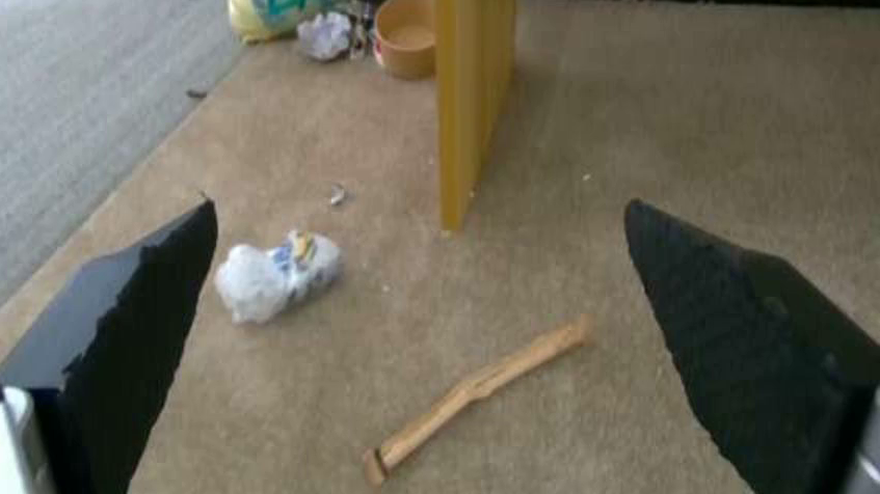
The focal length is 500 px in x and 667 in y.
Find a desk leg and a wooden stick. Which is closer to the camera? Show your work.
Desk leg: at (474, 36), depth ≈ 62.1 cm
Wooden stick: at (474, 398), depth ≈ 50.4 cm
Depths: 50.4 < 62.1
Closer: wooden stick
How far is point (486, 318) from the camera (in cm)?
57.1
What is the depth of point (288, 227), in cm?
71.4
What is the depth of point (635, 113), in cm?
78.1
